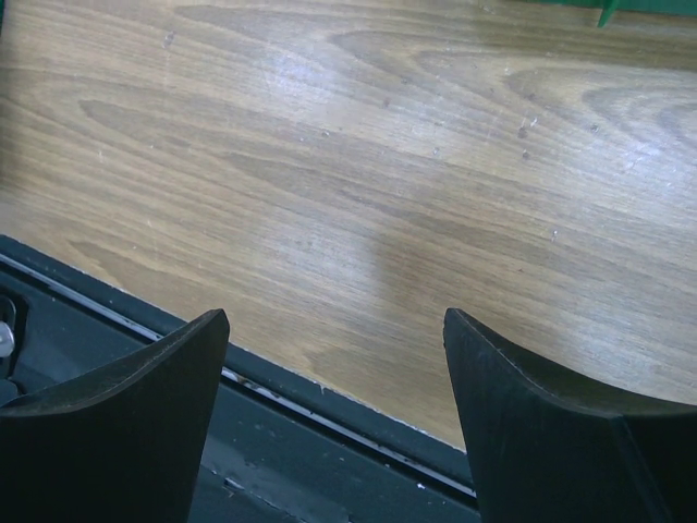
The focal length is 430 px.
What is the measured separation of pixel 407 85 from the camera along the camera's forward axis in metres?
0.211

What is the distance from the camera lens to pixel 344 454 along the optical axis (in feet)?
0.841

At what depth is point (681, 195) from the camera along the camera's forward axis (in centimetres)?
18.3

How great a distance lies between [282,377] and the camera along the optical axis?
0.867 ft

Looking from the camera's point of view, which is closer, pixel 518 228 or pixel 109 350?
pixel 518 228

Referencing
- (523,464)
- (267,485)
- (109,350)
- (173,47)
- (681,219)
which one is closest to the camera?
(523,464)

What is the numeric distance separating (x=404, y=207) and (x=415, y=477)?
0.509ft

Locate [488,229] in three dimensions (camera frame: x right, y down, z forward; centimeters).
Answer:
(6.7, -1.7, 20.9)

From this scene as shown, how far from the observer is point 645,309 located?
193 mm

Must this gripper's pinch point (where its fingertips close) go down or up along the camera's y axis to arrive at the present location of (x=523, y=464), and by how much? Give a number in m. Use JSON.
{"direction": "down", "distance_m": 0.019}

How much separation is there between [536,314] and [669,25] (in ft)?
0.440

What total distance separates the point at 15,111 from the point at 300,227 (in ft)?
0.747

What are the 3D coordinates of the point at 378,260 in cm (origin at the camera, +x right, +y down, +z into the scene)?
(1.4, -0.2, 22.9)

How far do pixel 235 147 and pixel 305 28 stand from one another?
74mm

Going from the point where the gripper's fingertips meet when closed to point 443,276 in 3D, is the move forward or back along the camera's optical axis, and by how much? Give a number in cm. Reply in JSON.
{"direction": "forward", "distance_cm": 7.1}

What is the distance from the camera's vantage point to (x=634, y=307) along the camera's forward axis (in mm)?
195

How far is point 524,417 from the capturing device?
0.263 ft

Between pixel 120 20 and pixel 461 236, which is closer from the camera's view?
pixel 461 236

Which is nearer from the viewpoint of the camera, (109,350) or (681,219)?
(681,219)

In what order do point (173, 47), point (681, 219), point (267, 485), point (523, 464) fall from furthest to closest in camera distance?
point (267, 485) > point (173, 47) > point (681, 219) > point (523, 464)

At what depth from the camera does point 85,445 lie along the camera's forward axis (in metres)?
0.071

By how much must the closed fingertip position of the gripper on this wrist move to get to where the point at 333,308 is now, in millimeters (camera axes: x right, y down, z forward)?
(-4, 6, 92)

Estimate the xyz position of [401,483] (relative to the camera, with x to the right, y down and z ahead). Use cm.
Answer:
(2.9, 12.8, 24.8)

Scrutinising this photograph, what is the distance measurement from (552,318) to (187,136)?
0.741 feet

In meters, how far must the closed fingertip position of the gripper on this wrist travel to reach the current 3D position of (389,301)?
0.086

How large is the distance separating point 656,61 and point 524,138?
5.9 centimetres

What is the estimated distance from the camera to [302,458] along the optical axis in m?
0.265
